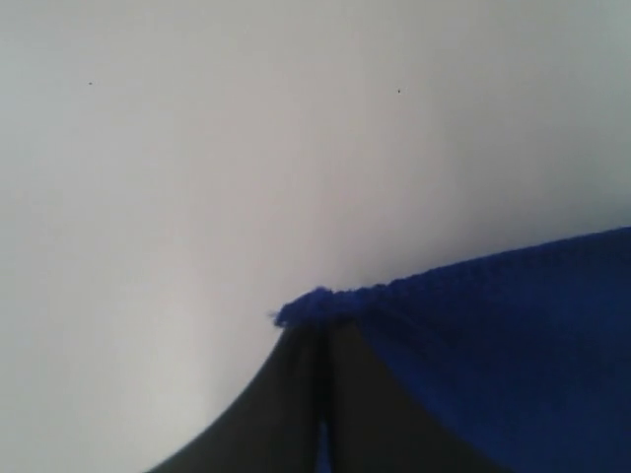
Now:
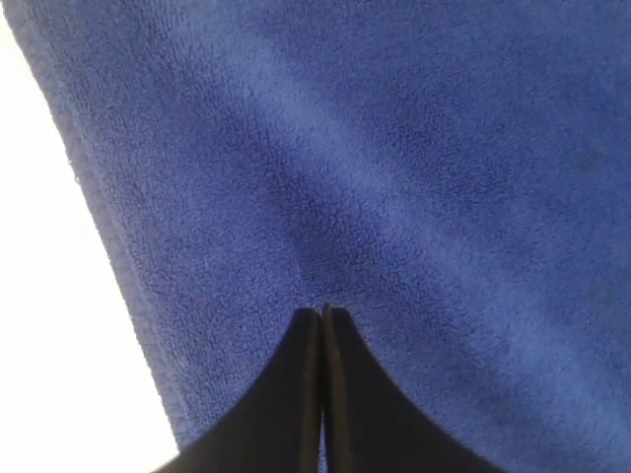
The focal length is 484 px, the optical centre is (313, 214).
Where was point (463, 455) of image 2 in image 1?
on the gripper
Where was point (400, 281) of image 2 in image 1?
out of view
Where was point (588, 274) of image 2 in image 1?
out of view
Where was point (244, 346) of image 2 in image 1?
out of view
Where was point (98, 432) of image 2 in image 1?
out of view
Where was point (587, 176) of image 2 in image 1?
out of view
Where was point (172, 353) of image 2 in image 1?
out of view
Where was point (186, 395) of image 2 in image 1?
out of view
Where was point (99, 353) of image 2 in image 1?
out of view
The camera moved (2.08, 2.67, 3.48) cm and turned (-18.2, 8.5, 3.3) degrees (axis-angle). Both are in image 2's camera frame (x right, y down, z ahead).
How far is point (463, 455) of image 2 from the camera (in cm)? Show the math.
In image 1: it moves with the camera, so can't triangulate
Estimated depth: about 6.2 cm
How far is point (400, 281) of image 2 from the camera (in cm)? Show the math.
In image 1: out of view, so can't triangulate
Estimated depth: about 14.6 cm
